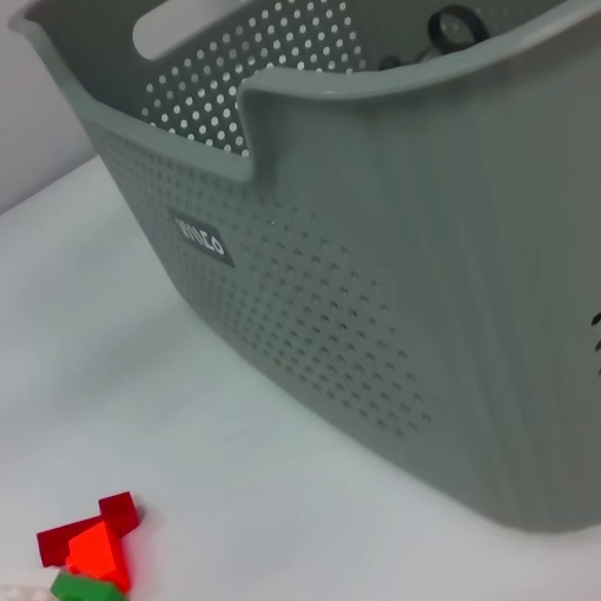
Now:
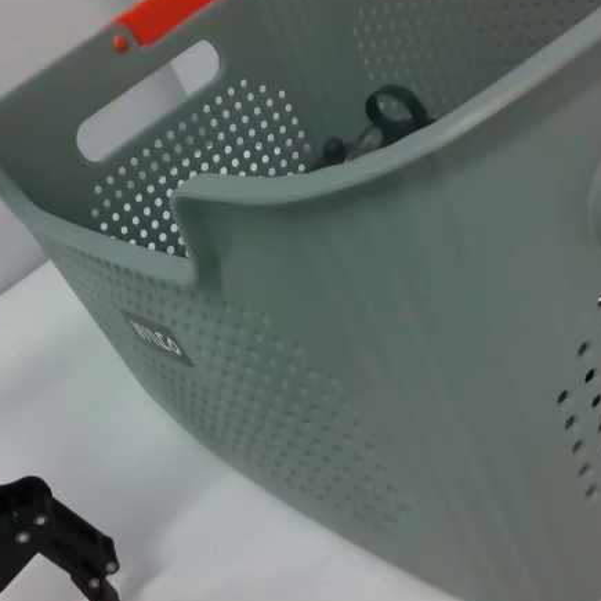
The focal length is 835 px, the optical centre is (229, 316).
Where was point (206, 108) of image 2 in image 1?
[265, 14]
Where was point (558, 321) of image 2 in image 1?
out of view
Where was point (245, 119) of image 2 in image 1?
[302, 29]
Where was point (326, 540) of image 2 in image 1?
[345, 446]
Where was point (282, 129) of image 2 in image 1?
[339, 43]
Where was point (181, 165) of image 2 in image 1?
[234, 71]
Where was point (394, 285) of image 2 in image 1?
[450, 192]
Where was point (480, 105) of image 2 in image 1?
[558, 16]
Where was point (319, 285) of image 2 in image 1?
[375, 187]
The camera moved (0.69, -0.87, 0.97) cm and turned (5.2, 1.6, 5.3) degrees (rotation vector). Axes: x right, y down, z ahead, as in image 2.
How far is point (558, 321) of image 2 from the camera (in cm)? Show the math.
In image 1: out of view, so can't triangulate
Estimated depth ≈ 21.5 cm
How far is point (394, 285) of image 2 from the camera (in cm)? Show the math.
In image 1: (450, 192)
Lens distortion: small
With the camera's turn undone = (450, 192) rotated by (-5.2, -1.6, -5.3) degrees = (414, 251)
Parallax in y = 251 - 285 = -34 px
Pixels from centre = 251 - 316 = -65 px
Depth = (focal length * move down - pixels from centre * move ahead) / parallax = (835 * (-0.87) - (-65) * 0.97) / (-34) = (-726.45 - (-63.05)) / (-34) = -663.4 / (-34) = 19.5 cm
